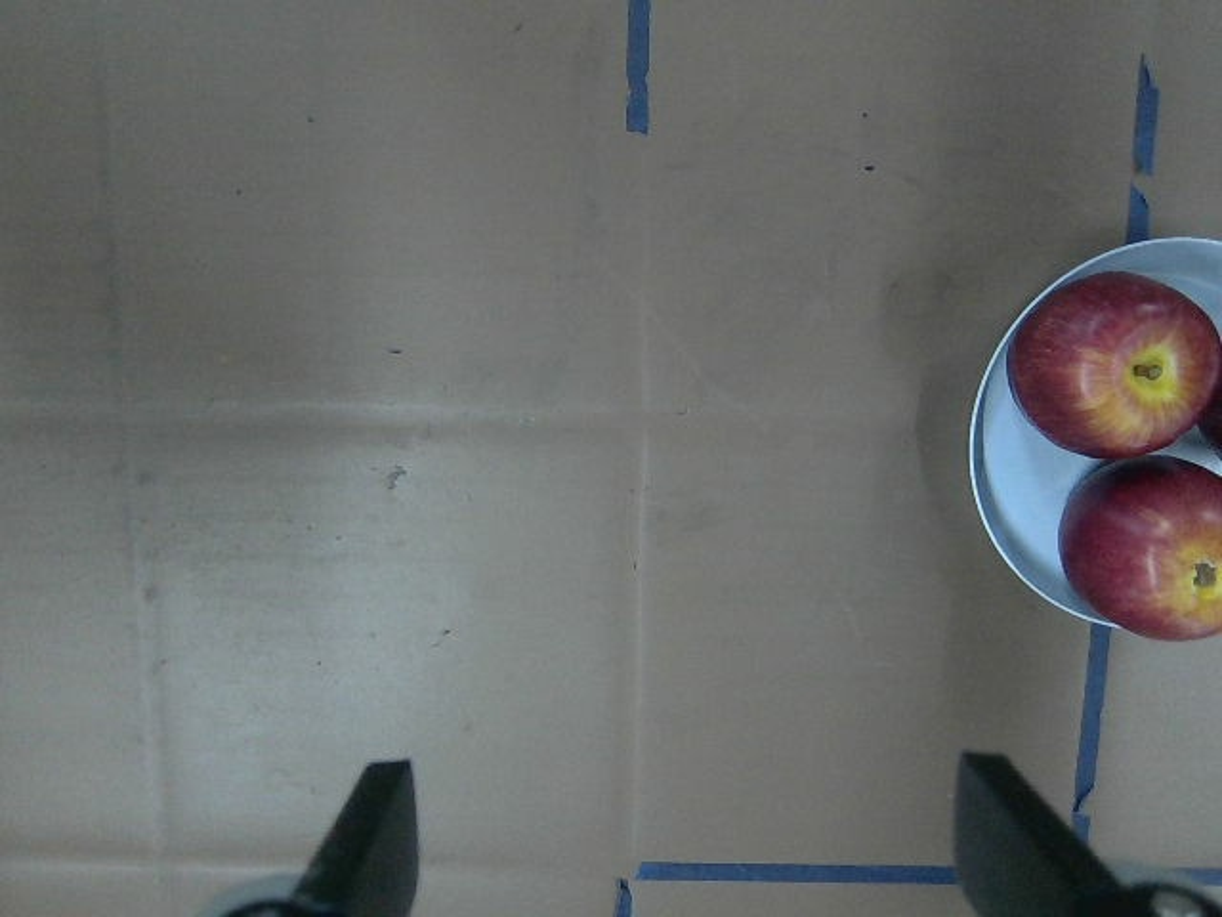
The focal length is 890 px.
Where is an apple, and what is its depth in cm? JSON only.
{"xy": [1114, 362], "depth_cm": 35.4}
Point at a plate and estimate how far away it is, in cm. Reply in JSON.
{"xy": [1024, 476], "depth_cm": 42.2}
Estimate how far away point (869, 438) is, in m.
0.428
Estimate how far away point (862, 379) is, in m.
0.425
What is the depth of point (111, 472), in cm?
43.5
